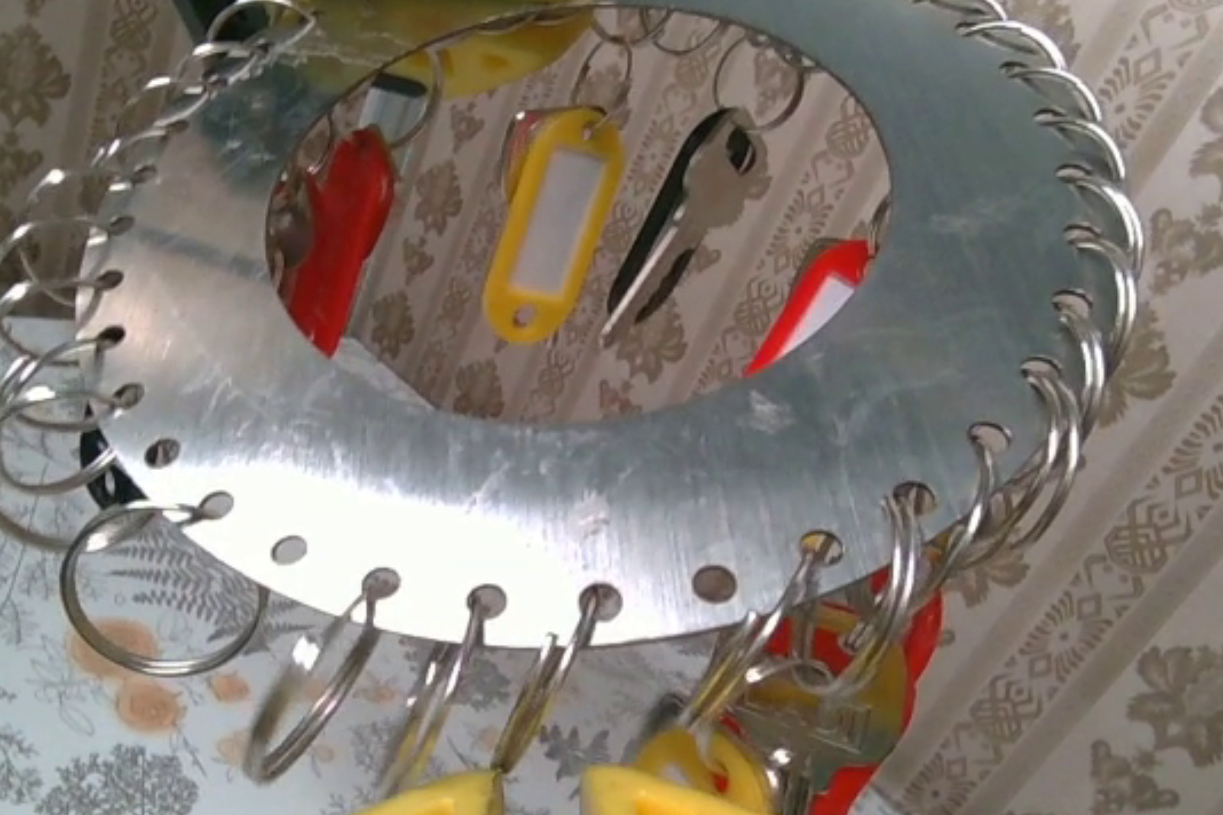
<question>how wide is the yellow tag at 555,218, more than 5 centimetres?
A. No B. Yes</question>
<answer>A. No</answer>
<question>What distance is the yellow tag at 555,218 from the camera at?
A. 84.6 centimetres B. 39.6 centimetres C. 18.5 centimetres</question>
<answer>C. 18.5 centimetres</answer>
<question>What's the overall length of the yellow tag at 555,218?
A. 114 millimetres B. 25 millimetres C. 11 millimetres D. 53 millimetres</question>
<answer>D. 53 millimetres</answer>
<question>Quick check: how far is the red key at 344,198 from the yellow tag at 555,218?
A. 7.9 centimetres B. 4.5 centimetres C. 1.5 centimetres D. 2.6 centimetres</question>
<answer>B. 4.5 centimetres</answer>
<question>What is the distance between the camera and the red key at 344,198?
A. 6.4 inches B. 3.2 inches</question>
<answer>A. 6.4 inches</answer>
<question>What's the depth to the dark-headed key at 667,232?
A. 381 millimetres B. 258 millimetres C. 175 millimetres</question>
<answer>C. 175 millimetres</answer>
